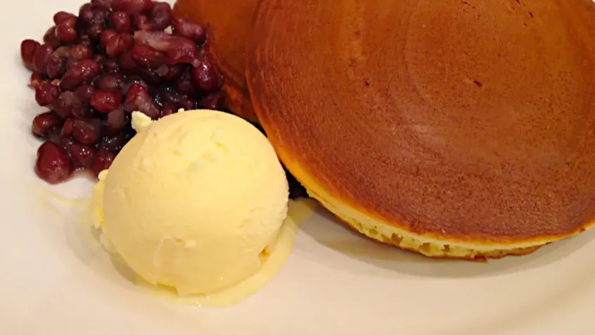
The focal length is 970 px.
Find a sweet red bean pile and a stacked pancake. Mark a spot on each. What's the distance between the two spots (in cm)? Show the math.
Sweet red bean pile: pixel (112, 78), depth ~ 32.8 cm
Stacked pancake: pixel (439, 86), depth ~ 30.5 cm
Gap in the image plane ~ 10.8 cm
Depth gap = 32.8 - 30.5 = 2.3 cm
Total distance = sqrt(gap in the image plane**2 + depth gap**2) = sqrt(10.8**2 + 2.3**2) = 11.0 cm
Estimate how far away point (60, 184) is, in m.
0.319
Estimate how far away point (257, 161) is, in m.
0.294
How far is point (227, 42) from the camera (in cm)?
33.8
